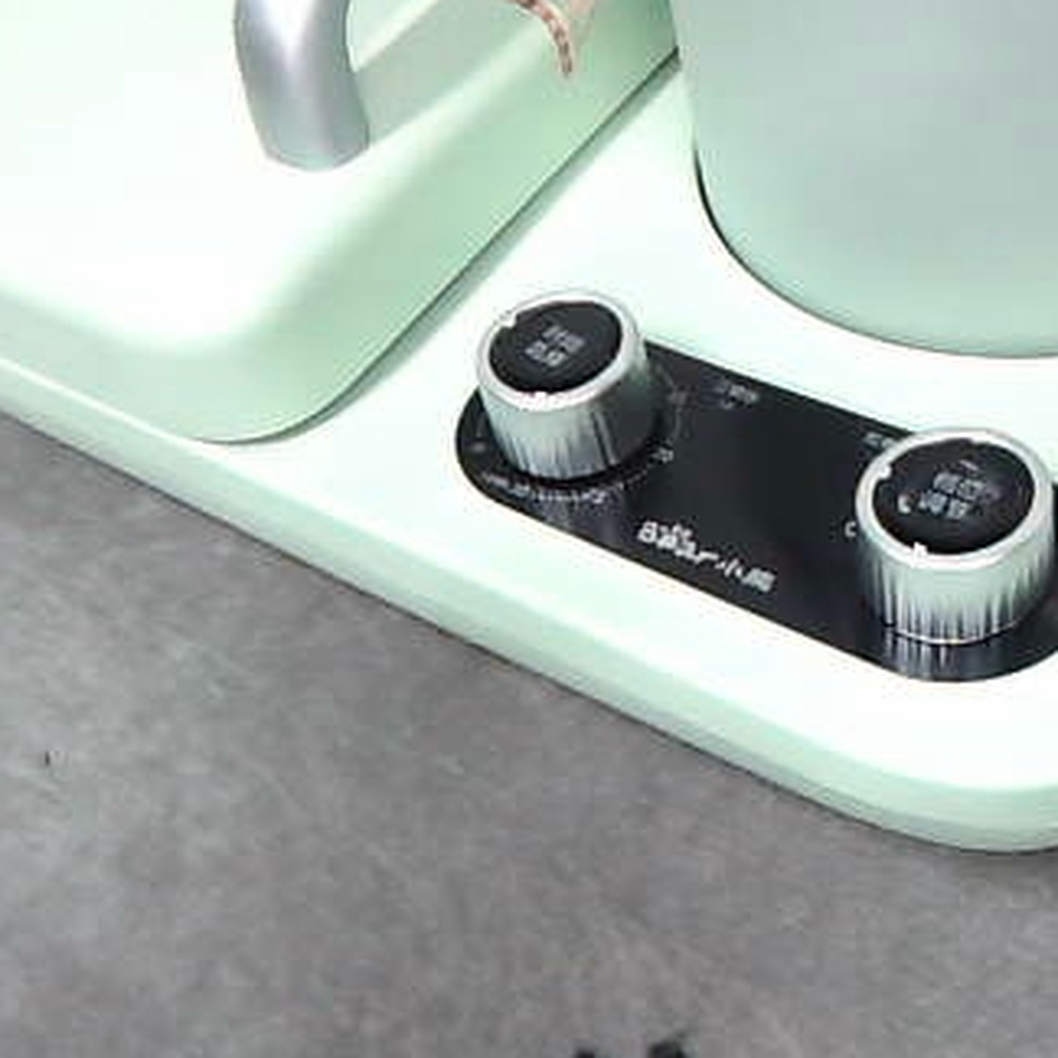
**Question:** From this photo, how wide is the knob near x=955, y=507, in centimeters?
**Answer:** 3.2 cm.

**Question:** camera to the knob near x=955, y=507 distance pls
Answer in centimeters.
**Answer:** 24.9 cm.

